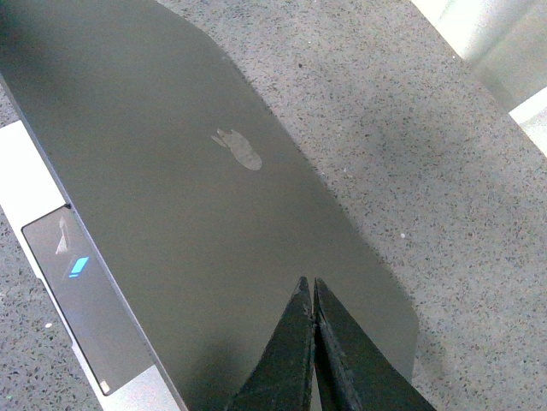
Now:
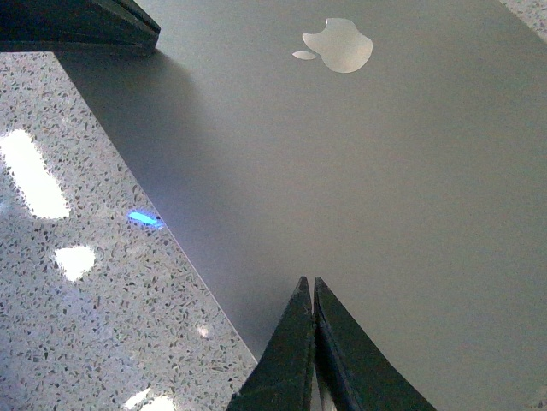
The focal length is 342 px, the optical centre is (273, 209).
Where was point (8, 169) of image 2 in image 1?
out of view
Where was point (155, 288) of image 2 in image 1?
[35, 377]
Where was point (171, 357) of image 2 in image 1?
out of view
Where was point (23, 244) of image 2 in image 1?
out of view
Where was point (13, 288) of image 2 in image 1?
out of view
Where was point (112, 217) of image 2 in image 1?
[6, 315]
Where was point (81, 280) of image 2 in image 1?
out of view
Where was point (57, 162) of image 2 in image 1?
out of view
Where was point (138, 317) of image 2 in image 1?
[15, 402]
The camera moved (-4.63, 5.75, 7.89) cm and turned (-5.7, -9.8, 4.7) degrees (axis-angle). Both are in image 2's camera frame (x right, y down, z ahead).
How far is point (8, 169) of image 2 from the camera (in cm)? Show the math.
In image 1: out of view, so can't triangulate
Estimated depth ~ 20.4 cm
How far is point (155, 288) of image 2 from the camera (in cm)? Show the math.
In image 1: (35, 377)
Lens distortion: small
With the camera's turn undone = (35, 377) rotated by (5.7, 9.8, -4.7) degrees = (132, 338)
Parallax in y = 338 - 288 = 50 px
Pixels from centre = 338 - 209 = 129 px
Depth = (focal length * move down - pixels from centre * move ahead) / parallax = (342 * 5.75 - 129 * 7.89) / 50 = (1966.5 - 1017.81) / 50 = 948.69 / 50 = 19.0 cm
